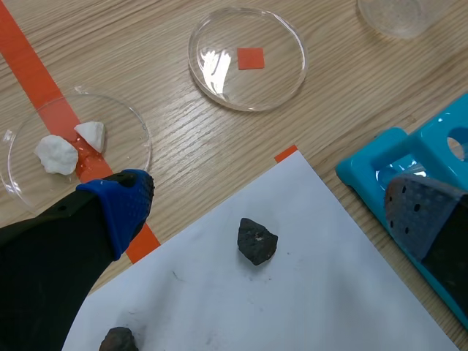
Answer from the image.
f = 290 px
Does a rightward nudge carry the white paper near 327,294 away from the centre or toward the centre of the image? Return JSON. Answer: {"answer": "away from the centre"}
If this photo were mirrored side-to-side, on which side of centre would the white paper near 327,294 be: left or right? Return JSON. Answer: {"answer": "left"}
